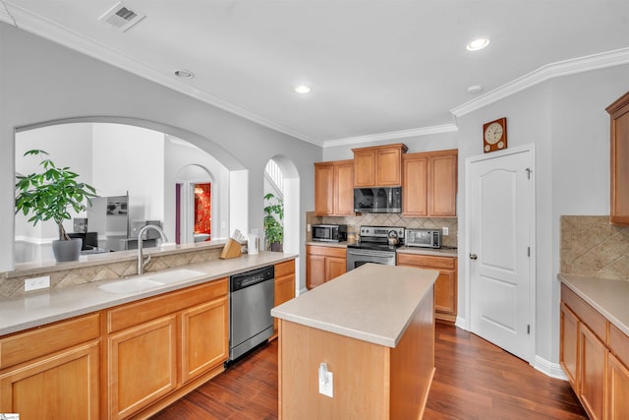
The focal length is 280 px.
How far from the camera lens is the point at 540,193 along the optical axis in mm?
2537

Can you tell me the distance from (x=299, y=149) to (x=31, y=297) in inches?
142

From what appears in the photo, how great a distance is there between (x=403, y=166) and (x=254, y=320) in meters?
3.00

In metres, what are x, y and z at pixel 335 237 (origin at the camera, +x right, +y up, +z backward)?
(0.36, -0.47, -4.79)

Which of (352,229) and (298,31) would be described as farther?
(352,229)

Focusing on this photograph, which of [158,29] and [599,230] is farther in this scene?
[599,230]

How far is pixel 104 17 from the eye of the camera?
1.80 metres

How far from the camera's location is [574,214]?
2.37m

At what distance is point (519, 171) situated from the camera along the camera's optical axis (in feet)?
9.00

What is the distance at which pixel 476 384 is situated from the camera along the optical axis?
2365mm

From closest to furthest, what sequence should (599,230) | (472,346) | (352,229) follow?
(599,230), (472,346), (352,229)

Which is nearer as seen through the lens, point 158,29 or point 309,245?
point 158,29

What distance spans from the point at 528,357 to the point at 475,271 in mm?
915

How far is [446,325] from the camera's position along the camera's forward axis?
3602 mm

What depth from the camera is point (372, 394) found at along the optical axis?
126 centimetres

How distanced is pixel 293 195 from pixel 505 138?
120 inches

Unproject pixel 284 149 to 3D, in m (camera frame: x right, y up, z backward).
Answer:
(-0.46, 0.93, -4.27)

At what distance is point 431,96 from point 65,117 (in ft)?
10.9

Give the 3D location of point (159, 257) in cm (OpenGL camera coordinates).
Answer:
(-145, -44, -263)

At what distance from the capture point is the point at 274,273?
3.08 meters

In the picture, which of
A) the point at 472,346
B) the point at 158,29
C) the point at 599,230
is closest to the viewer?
the point at 158,29

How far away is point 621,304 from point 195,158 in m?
5.84

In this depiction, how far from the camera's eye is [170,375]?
208 centimetres
